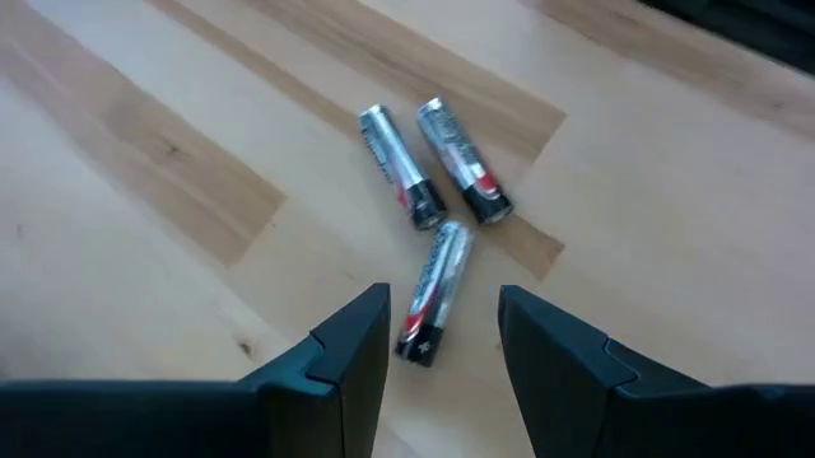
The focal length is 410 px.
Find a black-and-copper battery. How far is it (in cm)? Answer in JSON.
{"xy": [434, 293], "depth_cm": 13.8}
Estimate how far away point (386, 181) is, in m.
0.163
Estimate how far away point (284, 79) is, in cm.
18.2
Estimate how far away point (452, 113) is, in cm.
16.4
